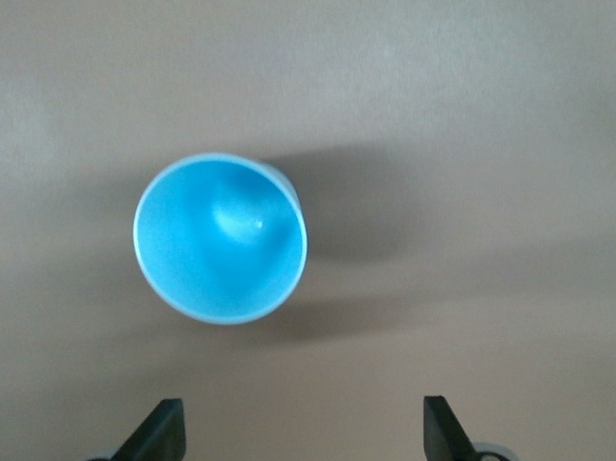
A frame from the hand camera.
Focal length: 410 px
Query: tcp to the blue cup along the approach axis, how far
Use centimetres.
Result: 10.1 centimetres
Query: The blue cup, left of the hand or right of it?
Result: left
